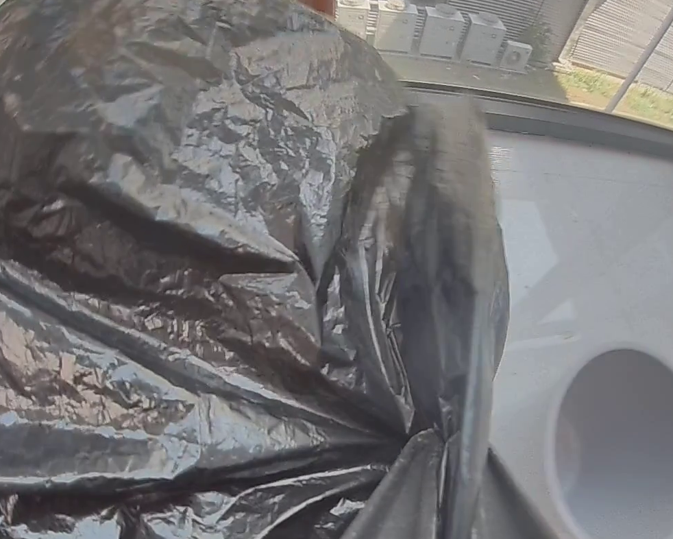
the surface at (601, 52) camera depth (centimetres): 58.6
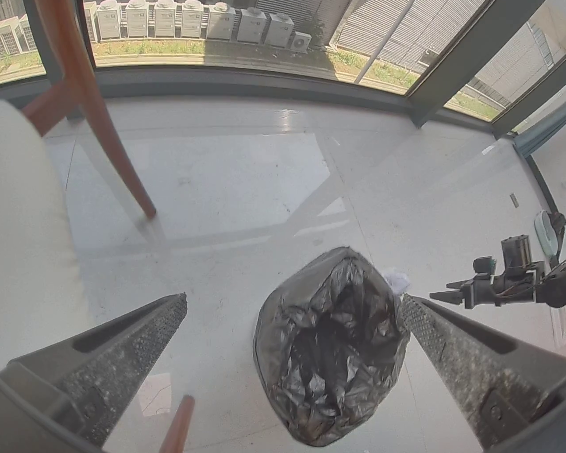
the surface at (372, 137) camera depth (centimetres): 84.1
